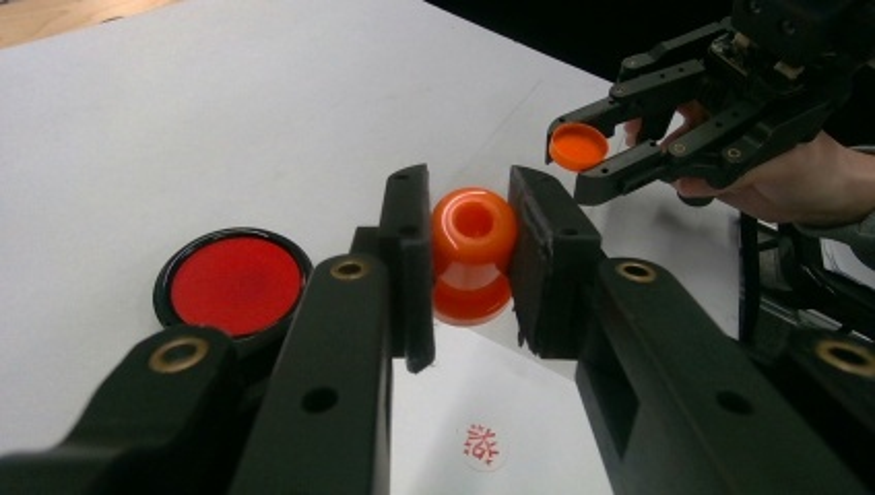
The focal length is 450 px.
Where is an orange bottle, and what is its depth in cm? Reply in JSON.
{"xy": [471, 215], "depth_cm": 10.2}
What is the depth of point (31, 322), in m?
0.185
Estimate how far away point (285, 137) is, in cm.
29.7
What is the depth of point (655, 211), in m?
0.333
